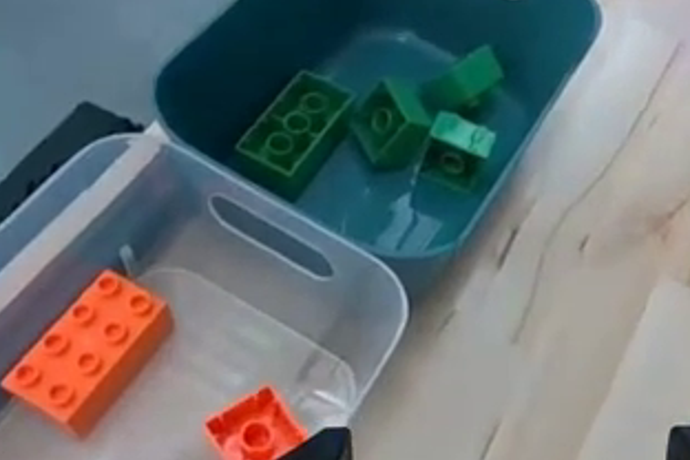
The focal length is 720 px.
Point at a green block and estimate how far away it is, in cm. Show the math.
Location: (286, 147)
Edge pixels: (266, 110), (329, 158)
Span in the image = √((329 − 266)² + (158 − 110)²) = 79 px
Actual span ≈ 4.0 cm
Distance = focal length × actual span ÷ span in the image = 720 × 4.0 ÷ 79 = 36.5 cm
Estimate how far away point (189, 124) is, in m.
0.320
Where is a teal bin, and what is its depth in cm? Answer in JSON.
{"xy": [363, 12], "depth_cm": 41.6}
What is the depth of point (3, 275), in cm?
29.9
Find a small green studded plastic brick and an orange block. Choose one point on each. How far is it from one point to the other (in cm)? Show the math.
Small green studded plastic brick: at (388, 120), depth ≈ 37.3 cm
Orange block: at (74, 374), depth ≈ 28.9 cm
Offset in the image plane ≈ 17.7 cm
Depth offset = 37.3 − 28.9 = 8.4 cm
Straight-line distance = √(offset in the image plane² + depth offset²) = √(17.7² + 8.4²) = 19.6 cm
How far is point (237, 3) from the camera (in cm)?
31.8
